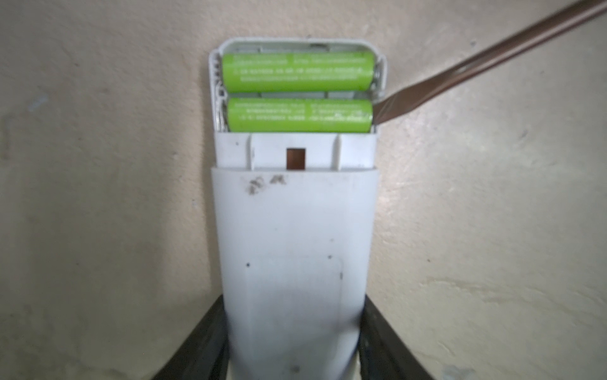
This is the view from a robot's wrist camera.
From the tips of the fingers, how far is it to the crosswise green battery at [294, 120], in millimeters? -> About 76 millimeters
